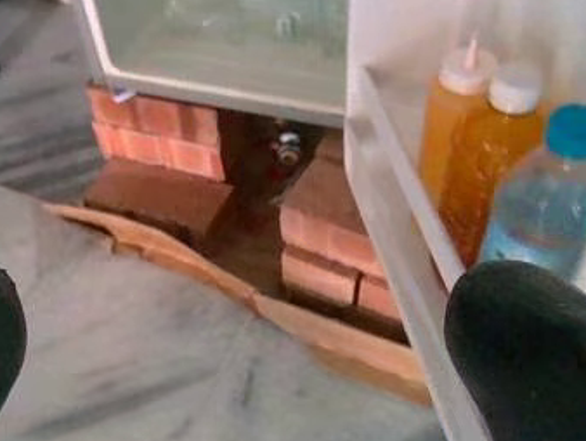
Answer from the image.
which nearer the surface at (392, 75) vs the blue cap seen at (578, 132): The blue cap seen at (578, 132).
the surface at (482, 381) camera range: 3.8 in.
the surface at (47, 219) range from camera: 41.4 in.
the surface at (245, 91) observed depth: 34.0 in.
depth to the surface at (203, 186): 39.5 in.
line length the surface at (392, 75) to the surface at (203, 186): 19.1 in.
